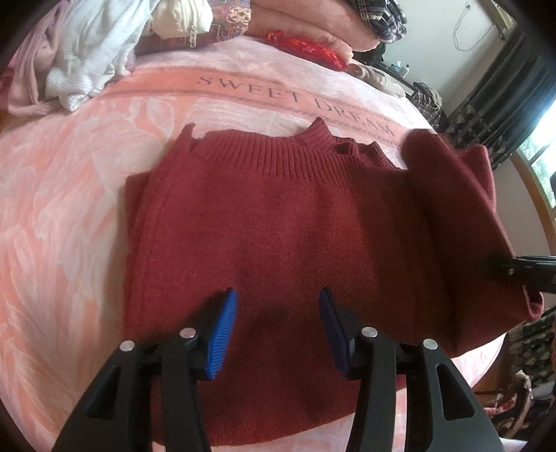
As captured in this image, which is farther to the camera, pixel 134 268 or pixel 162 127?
pixel 162 127

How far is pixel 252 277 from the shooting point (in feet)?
0.426

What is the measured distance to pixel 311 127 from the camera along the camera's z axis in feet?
0.852

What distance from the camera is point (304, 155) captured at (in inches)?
8.00

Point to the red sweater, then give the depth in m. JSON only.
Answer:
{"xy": [295, 251], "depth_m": 0.148}

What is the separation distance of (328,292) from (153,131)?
250 millimetres

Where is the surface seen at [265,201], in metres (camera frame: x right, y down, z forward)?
(-0.009, -0.026, 0.161)

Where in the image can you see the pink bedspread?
[68, 215]

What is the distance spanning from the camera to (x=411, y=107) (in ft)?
2.127

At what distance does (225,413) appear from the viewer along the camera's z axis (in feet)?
0.268

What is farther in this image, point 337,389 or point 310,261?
point 310,261

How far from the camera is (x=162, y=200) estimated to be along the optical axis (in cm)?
13.1

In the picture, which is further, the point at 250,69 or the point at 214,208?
the point at 250,69

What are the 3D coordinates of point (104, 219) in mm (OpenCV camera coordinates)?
(-153, -14, 142)

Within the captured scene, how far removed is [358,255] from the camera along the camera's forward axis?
0.526 feet

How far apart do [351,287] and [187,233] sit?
0.395ft

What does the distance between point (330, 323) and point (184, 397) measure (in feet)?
0.231

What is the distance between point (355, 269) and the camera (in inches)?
6.05

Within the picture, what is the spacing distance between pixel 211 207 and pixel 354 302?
0.403ft
